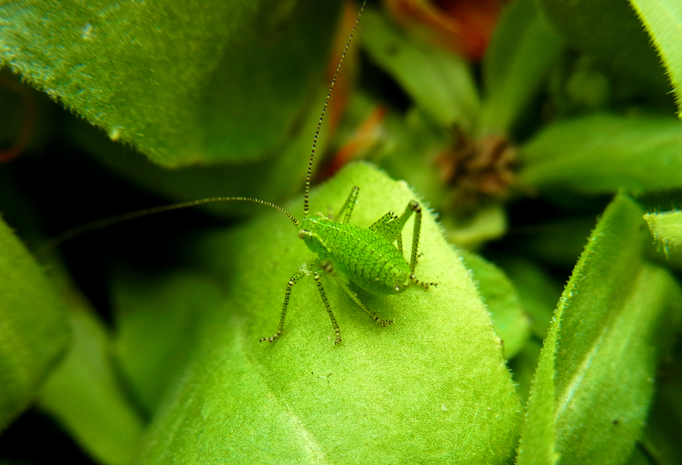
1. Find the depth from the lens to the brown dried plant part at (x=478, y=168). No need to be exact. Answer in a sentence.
Looking through the camera, the brown dried plant part at (x=478, y=168) is about 50 mm away.
